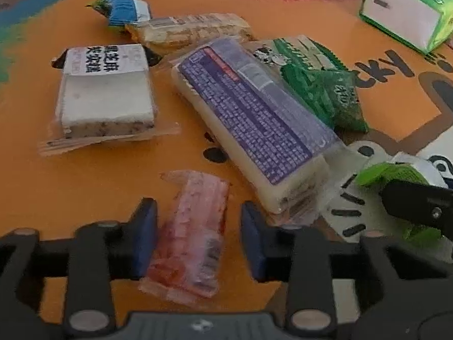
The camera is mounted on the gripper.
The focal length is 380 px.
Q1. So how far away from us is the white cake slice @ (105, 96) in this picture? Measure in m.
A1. 0.199 m

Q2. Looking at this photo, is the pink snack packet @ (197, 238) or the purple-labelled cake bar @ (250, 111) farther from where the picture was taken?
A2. The purple-labelled cake bar

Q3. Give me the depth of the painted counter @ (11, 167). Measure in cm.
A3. 18.3 cm

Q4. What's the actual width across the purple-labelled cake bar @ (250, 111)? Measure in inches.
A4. 1.8 in

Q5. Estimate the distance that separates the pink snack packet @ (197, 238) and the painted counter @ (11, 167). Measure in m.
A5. 0.112 m

